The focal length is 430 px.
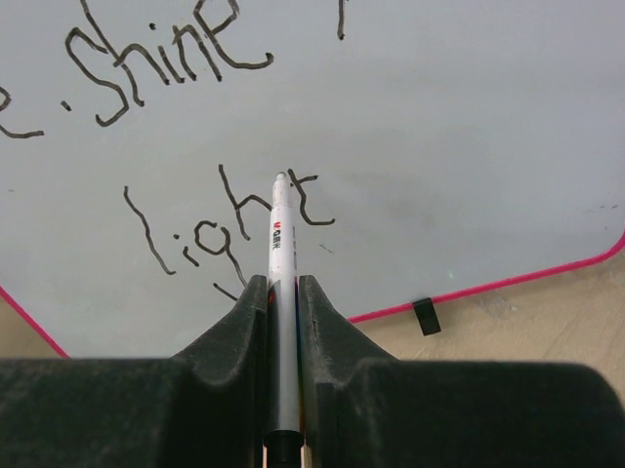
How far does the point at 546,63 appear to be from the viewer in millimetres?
213

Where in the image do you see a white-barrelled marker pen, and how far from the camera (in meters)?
(281, 244), 0.156 meters

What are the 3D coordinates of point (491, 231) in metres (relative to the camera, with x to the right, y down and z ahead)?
(0.110, -0.001, 0.267)

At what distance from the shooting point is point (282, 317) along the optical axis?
0.346 feet

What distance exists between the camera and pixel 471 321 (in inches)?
12.35

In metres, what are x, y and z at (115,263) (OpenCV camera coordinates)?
(-0.131, 0.020, 0.275)

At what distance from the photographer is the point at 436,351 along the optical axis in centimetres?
31.5

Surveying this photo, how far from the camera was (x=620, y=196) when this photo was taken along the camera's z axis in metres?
0.254

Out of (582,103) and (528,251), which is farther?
(528,251)

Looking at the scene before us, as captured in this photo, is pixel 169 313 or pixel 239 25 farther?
pixel 169 313

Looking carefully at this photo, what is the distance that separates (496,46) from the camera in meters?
0.208

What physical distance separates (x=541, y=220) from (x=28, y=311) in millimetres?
355

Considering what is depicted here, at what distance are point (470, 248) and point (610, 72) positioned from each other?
0.379 feet

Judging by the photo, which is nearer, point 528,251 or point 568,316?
point 528,251

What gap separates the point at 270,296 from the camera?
0.394 ft

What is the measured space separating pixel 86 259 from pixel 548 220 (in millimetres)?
294

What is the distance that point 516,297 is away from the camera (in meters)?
0.310

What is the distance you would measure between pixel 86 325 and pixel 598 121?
1.155 ft
